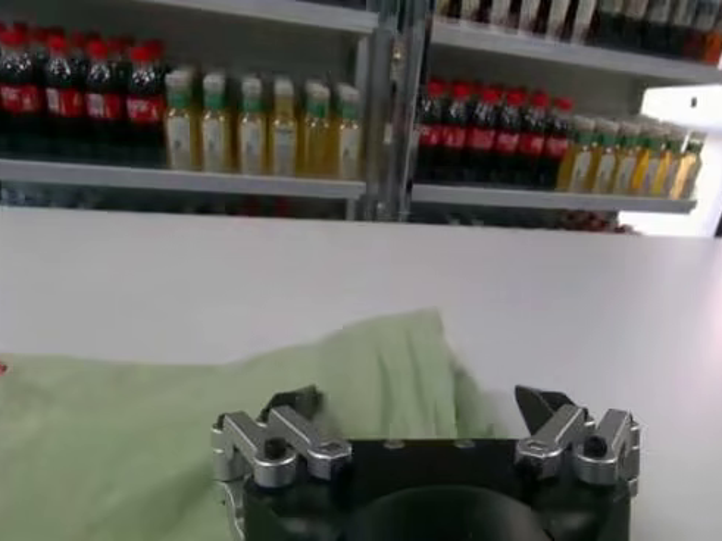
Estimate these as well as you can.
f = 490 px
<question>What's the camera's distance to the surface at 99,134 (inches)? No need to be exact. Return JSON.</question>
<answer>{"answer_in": 40}</answer>
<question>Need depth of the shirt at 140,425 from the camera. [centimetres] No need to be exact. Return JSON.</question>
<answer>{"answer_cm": 25}</answer>
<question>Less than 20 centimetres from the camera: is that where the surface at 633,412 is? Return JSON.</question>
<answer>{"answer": false}</answer>
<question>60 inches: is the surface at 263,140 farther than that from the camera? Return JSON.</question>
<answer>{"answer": false}</answer>
